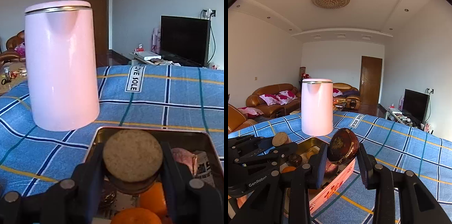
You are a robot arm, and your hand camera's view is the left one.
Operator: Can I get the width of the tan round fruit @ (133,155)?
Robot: 3.3cm
